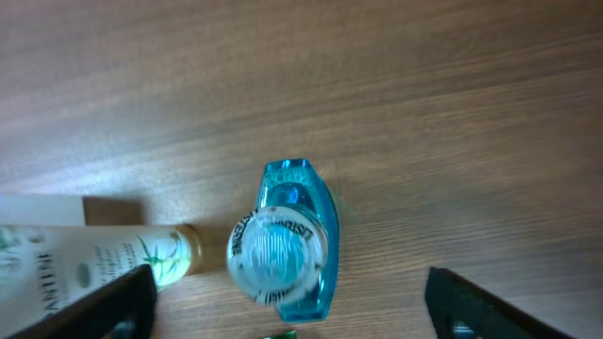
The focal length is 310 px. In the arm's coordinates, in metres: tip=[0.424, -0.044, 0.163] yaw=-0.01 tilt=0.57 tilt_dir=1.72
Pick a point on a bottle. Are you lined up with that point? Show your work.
Bottle: pixel (284, 241)
Spot straight below the gripper: (298, 280)
Gap right in the image: about -0.004 m
Gap up in the image: about 0.012 m
Image right, in the arm's axes = (cos(yaw), sin(yaw)) = (cos(-0.01), sin(-0.01)) = (1.000, -0.010)
Image up, in the arm's axes = (-sin(yaw), cos(yaw)) = (0.010, 1.000)
Move = gap right * image right + gap up * image up = -0.004 * (1.000, -0.010) + 0.012 * (0.010, 1.000) = (-0.004, 0.012) m
Goal = tip + move = (0.424, -0.044) + (-0.004, 0.012) = (0.420, -0.032) m
Distance to move = sqrt((-0.004)^2 + 0.012^2) = 0.013 m
Lined up (within 0.02 m)? 0.013 < 0.02, so yes
